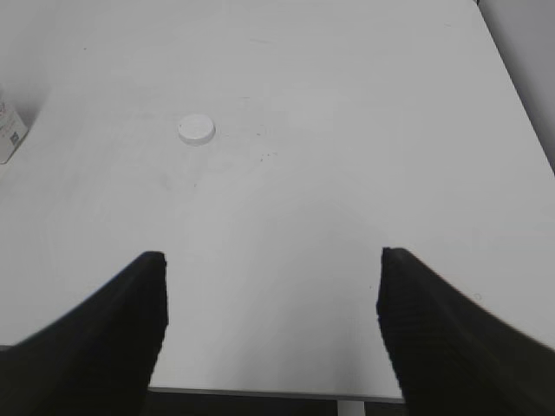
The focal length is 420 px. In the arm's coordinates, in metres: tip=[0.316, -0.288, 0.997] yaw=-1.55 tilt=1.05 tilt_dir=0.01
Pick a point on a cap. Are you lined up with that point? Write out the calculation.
Cap: at (197, 129)
Going straight down, the gripper lands at: (263, 414)
Gap right in the image: about -0.073 m
Gap up in the image: about 0.284 m
Image right, in the arm's axes = (cos(yaw), sin(yaw)) = (cos(-1.55), sin(-1.55)) = (0.021, -1.000)
Image up, in the arm's axes = (-sin(yaw), cos(yaw)) = (1.000, 0.021)
Move = gap right * image right + gap up * image up = -0.073 * (0.021, -1.000) + 0.284 * (1.000, 0.021) = (0.282, 0.079) m
Target = tip + move = (0.316, -0.288) + (0.282, 0.079) = (0.598, -0.209) m
Distance to move = sqrt(0.282^2 + 0.079^2) = 0.293 m
Lined up (within 0.02 m)? 0.293 >= 0.02, so no
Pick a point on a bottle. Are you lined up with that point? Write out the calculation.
Bottle: at (9, 130)
Going straight down, the gripper lands at: (263, 414)
Gap right in the image: about -0.260 m
Gap up in the image: about 0.262 m
Image right, in the arm's axes = (cos(yaw), sin(yaw)) = (cos(-1.55), sin(-1.55)) = (0.021, -1.000)
Image up, in the arm's axes = (-sin(yaw), cos(yaw)) = (1.000, 0.021)
Move = gap right * image right + gap up * image up = -0.260 * (0.021, -1.000) + 0.262 * (1.000, 0.021) = (0.257, 0.266) m
Target = tip + move = (0.316, -0.288) + (0.257, 0.266) = (0.573, -0.022) m
Distance to move = sqrt(0.257^2 + 0.266^2) = 0.370 m
Lined up (within 0.02 m)? 0.370 >= 0.02, so no
